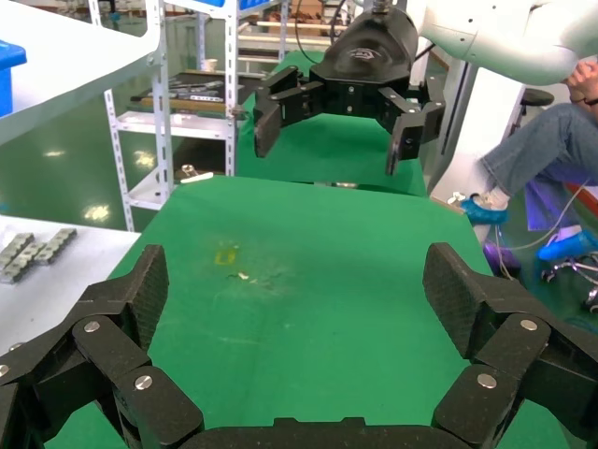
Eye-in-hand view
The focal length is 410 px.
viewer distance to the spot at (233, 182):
34.6 in.
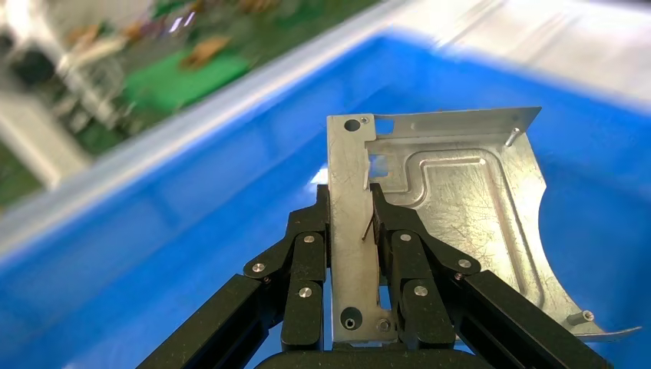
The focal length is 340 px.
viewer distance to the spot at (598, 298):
9.2 in.
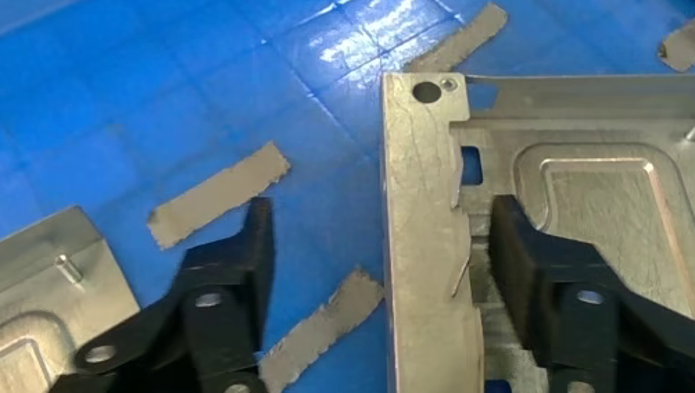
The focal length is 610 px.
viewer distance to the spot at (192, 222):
8.8 in.
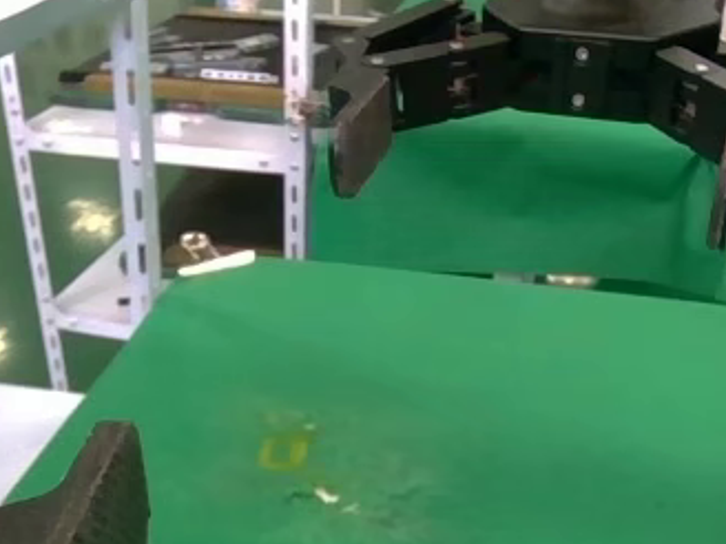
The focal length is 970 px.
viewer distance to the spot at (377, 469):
24.9 in.
